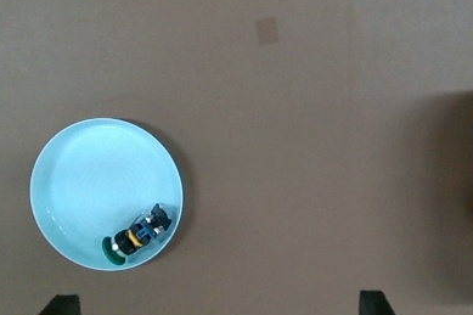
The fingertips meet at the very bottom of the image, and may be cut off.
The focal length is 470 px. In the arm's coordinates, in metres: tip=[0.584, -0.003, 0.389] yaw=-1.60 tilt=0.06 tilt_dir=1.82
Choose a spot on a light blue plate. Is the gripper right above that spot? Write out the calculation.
Light blue plate: pixel (105, 170)
Going straight down, the gripper lands at: (264, 141)
Offset right in the image ≈ -0.193 m
Offset up in the image ≈ -0.033 m
Image right, in the arm's axes = (cos(yaw), sin(yaw)) = (cos(-1.60), sin(-1.60)) = (-0.029, -1.000)
Image up, in the arm's axes = (-sin(yaw), cos(yaw)) = (1.000, -0.029)
Move = offset right * image right + offset up * image up = -0.193 * (-0.029, -1.000) + (-0.033) * (1.000, -0.029) = (-0.027, 0.194) m
Target = tip + move = (0.584, -0.003) + (-0.027, 0.194) = (0.557, 0.191) m
Distance to move = sqrt((-0.027)^2 + 0.194^2) = 0.196 m
Lined up (within 0.02 m)? 0.196 >= 0.02, so no
